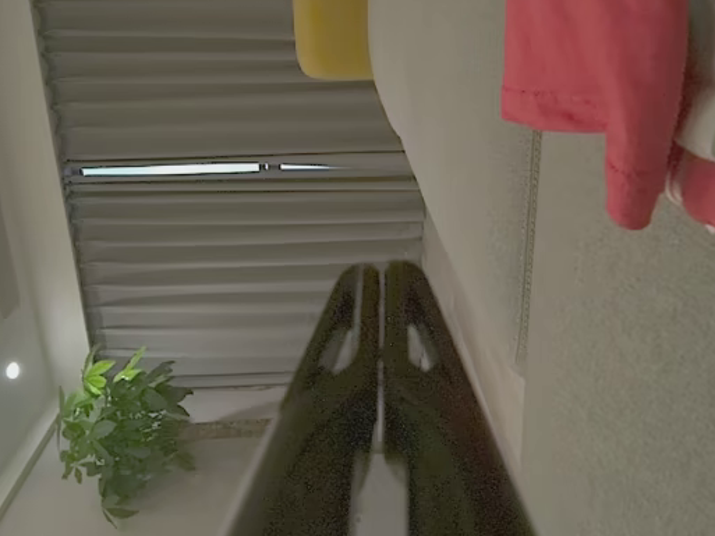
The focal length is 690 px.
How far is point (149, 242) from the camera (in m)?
3.983
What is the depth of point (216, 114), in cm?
374.8
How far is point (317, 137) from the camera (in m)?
3.821
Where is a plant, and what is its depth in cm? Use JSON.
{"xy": [123, 415], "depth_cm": 336.3}
